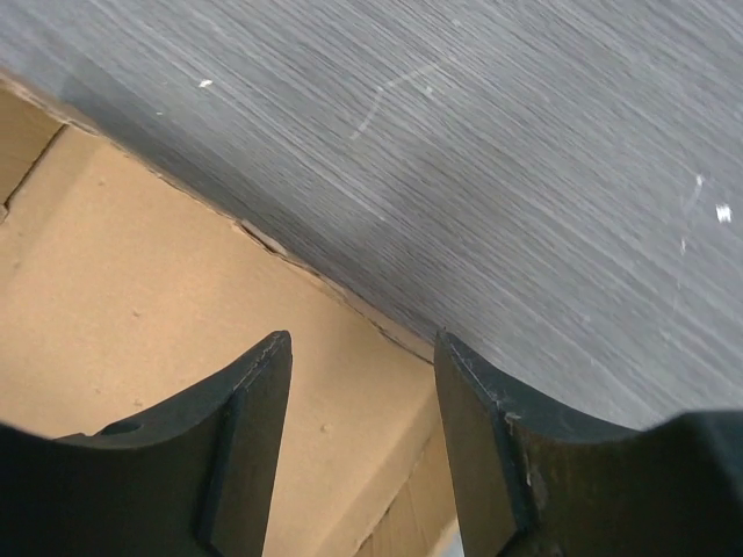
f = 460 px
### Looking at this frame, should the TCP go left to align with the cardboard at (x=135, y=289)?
Yes

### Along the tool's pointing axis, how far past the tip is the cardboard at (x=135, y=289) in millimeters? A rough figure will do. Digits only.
65

